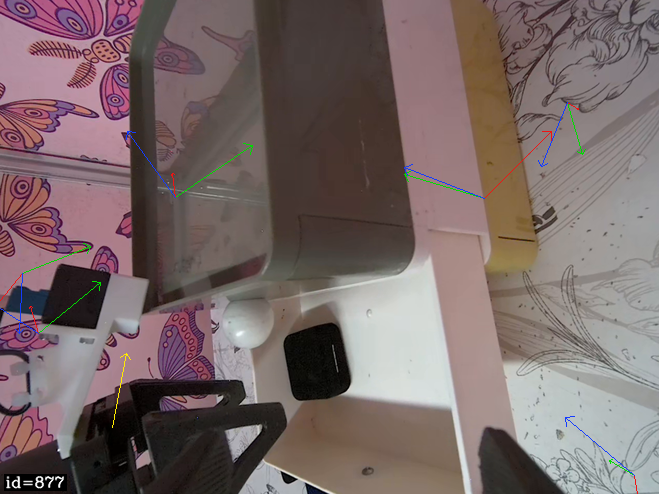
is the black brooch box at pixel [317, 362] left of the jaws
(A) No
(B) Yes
B
